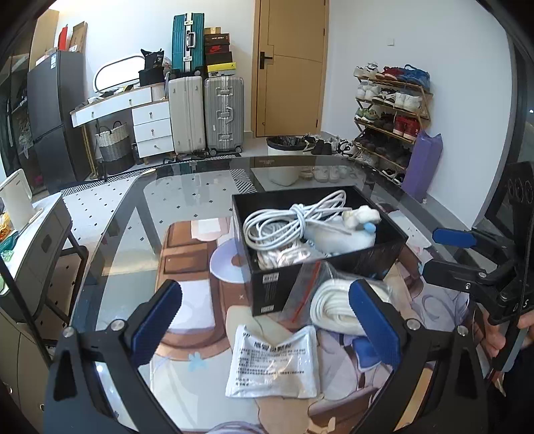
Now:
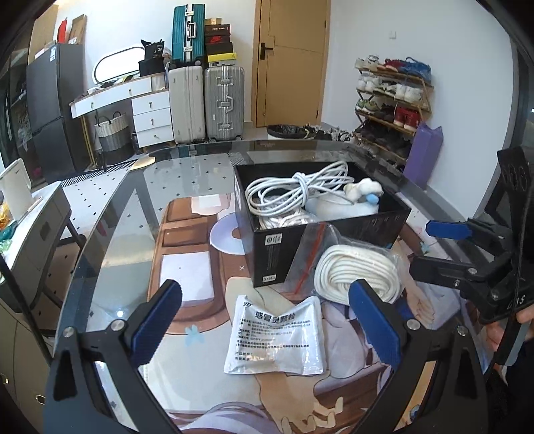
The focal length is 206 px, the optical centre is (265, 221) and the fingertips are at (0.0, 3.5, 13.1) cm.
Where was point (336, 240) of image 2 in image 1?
[331, 275]
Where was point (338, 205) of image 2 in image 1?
[336, 234]
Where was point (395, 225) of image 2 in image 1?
[392, 254]
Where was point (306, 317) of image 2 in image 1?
[302, 346]
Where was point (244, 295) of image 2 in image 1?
[244, 325]
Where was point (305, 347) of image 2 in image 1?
[300, 373]
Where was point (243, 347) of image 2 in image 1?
[243, 374]
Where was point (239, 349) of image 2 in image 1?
[239, 375]
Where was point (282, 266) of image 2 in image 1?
[280, 297]
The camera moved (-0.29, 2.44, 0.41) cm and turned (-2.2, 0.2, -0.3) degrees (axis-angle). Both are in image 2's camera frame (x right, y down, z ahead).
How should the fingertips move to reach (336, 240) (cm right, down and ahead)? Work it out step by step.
In image 1: (331, 275)
Lens distortion: too large to triangulate
Depth ≈ 15.8 cm
Right of the camera ≈ 5.7 cm
Down from the camera ≈ 1.5 cm
Offset = (right, down, depth) − fingertips = (5.7, 1.5, 15.8) − (0.0, 3.5, 13.1) = (5.7, -2.0, 2.7) cm
Would the fingertips close on that exact spot? no
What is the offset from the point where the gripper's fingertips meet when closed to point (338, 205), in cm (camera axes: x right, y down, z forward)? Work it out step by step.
In image 1: (336, 234)
Lens distortion: too large to triangulate
Depth ≈ 22.5 cm
Right of the camera ≈ 8.4 cm
Down from the camera ≈ -1.9 cm
Offset = (right, down, depth) − fingertips = (8.4, -1.9, 22.5) − (0.0, 3.5, 13.1) = (8.4, -5.4, 9.4) cm
Would the fingertips close on that exact spot? no
